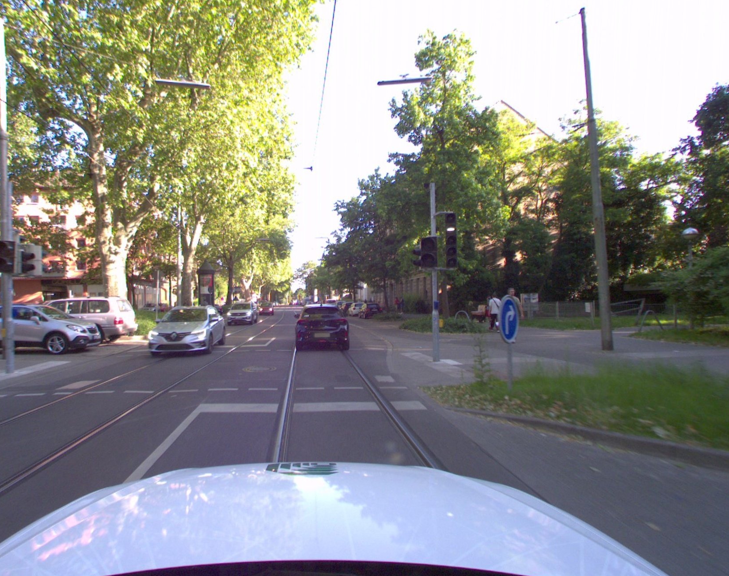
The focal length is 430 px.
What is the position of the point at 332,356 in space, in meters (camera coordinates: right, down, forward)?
(-0.95, 1.85, 11.76)

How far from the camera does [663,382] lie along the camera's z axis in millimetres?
5868

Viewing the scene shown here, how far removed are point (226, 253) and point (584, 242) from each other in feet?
130

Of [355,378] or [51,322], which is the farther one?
[51,322]

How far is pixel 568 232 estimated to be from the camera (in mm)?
34235

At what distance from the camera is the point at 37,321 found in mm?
12169

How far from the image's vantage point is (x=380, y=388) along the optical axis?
7572mm

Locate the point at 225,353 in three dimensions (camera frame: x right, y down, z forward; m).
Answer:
(-4.16, 1.89, 12.11)

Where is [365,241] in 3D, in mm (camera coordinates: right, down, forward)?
(-217, -3422, 32428)

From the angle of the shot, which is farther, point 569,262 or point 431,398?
point 569,262

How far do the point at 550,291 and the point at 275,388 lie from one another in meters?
33.9

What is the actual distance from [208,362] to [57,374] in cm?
345

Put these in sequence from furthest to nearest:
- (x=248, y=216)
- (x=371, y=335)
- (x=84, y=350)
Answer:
(x=248, y=216), (x=371, y=335), (x=84, y=350)

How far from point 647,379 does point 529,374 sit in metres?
1.69

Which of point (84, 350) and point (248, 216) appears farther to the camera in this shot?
point (248, 216)

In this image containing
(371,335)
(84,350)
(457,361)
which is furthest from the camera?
(371,335)

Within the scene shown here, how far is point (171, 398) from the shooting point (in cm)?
640

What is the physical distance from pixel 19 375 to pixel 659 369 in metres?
11.9

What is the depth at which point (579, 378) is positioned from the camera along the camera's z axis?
6.69 m

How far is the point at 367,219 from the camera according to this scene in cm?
3330

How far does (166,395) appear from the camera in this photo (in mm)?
6544

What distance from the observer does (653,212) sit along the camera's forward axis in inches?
1417

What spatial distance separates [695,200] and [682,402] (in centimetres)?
2994
